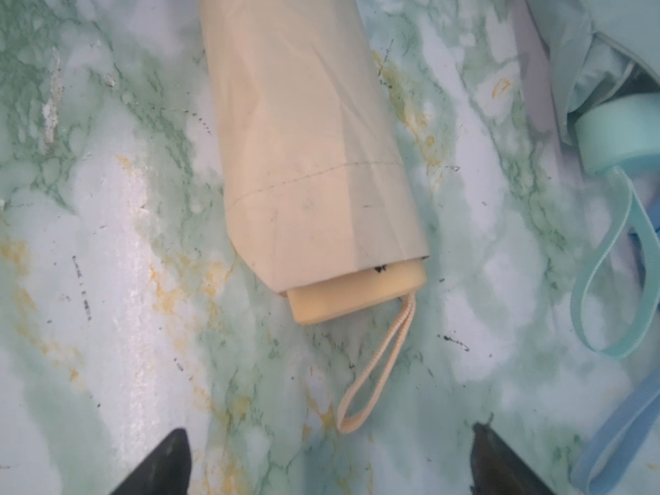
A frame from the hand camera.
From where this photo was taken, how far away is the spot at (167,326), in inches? About 6.0 in.
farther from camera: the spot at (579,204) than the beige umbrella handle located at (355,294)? yes
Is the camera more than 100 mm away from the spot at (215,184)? yes
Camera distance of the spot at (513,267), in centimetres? The depth is 16.9 cm.
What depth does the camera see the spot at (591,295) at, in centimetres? I'd say 17.0 cm.
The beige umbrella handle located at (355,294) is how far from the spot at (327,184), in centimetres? About 3.5 cm apart.
